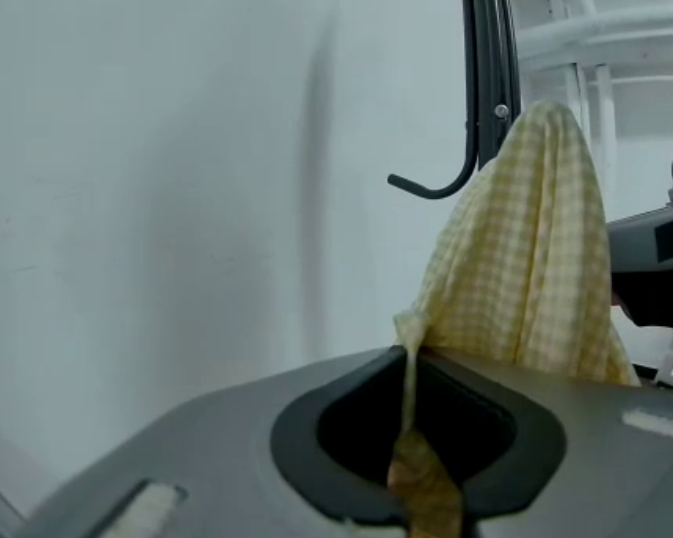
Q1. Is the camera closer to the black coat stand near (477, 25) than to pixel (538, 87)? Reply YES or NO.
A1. YES

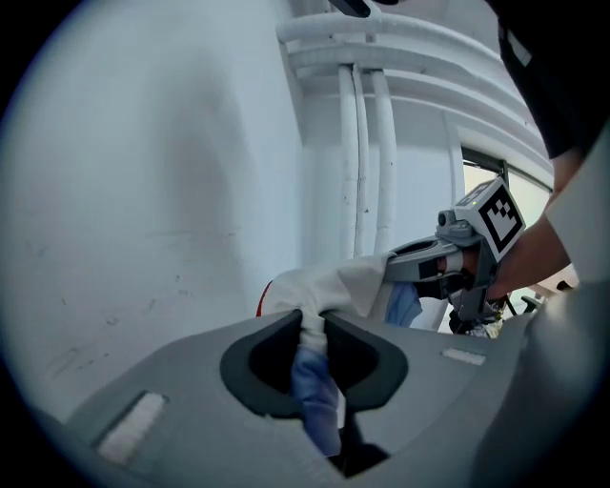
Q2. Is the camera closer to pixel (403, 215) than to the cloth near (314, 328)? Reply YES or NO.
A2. NO

